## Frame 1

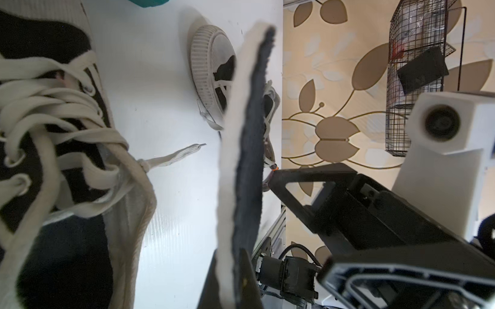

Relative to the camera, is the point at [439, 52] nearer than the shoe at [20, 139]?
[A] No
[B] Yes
A

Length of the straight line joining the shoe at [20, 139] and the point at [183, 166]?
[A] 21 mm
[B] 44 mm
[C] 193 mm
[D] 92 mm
C

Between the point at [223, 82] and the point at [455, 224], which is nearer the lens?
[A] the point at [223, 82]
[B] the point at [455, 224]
B

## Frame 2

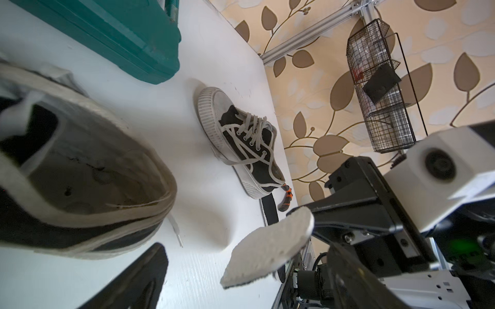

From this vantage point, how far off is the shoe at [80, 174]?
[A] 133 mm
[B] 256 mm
A

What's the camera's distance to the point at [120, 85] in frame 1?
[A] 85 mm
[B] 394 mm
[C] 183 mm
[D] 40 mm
C

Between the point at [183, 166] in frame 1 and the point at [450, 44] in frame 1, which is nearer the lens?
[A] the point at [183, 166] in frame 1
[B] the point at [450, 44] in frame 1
A

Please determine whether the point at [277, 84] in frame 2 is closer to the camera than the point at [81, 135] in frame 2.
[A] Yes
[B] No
B

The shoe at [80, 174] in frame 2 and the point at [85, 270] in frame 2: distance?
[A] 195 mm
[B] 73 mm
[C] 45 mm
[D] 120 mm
B

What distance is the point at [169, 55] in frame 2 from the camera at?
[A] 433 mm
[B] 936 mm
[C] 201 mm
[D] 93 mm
C

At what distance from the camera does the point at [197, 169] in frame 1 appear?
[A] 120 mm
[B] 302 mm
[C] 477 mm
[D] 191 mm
B

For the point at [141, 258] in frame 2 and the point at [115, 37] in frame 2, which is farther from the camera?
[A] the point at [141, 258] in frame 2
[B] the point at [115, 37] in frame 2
B

